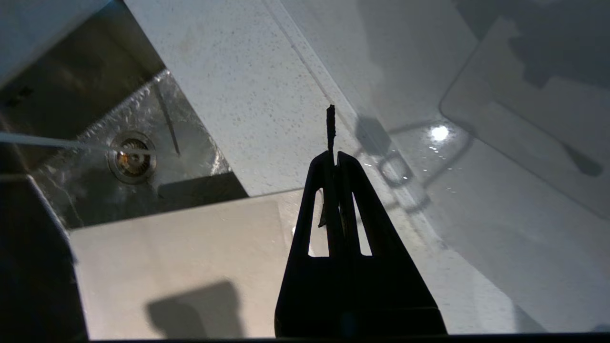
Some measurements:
The surface at x=55, y=48 appears at a camera distance of 50.1 centimeters.
The range from the camera to the surface at x=160, y=30 is 45.2 centimeters.
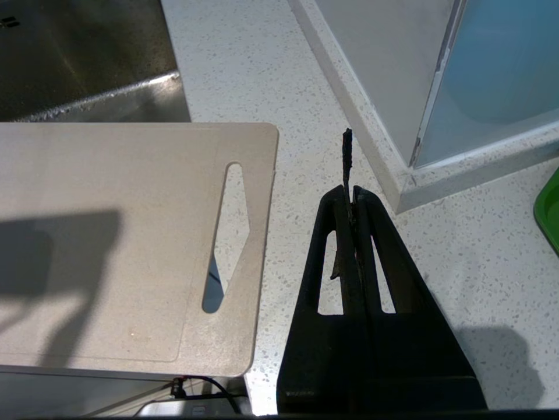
The surface at x=548, y=132 appears at a camera distance of 34.5 centimeters.
The range from the camera to the surface at x=232, y=43 is 52.0 centimeters.
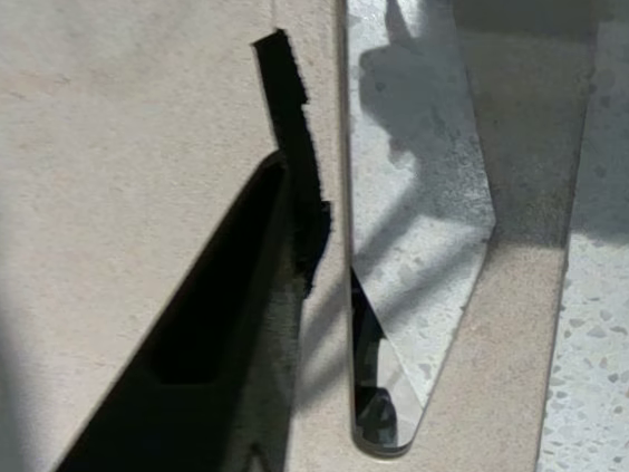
The surface at x=550, y=225 appears at a camera distance of 15.6 centimeters.
The range from the camera to the surface at x=145, y=138 is 17.8 centimeters.
